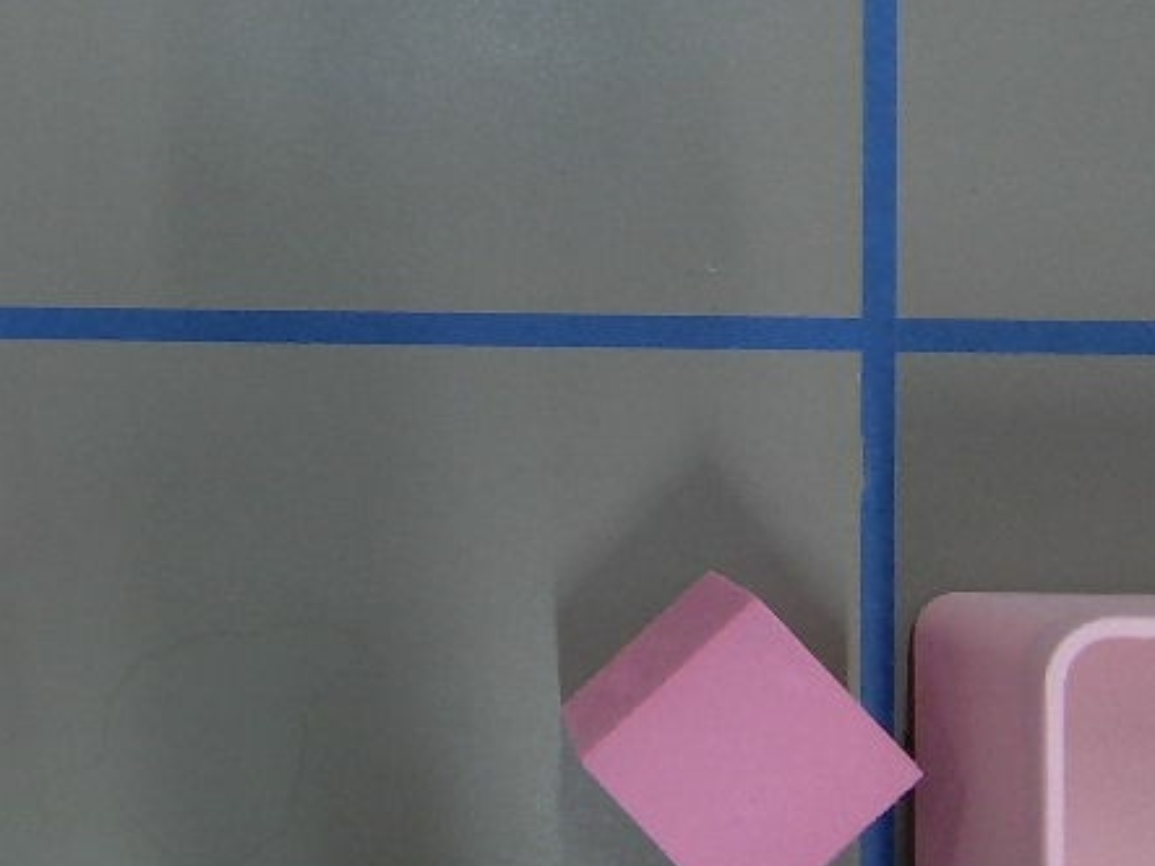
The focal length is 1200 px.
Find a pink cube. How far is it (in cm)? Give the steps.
Location: (736, 747)
Opposite edges: (631, 639), (836, 858)
Size in the image = √((836 − 631)² + (858 − 639)²) = 300 px
Physical size ≈ 7.8 cm
Distance = focal length × physical size ÷ size in the image = 1200 × 7.8 ÷ 300 = 31.2 cm
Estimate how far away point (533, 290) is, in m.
0.366
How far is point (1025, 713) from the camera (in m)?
0.276
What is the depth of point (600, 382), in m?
0.364
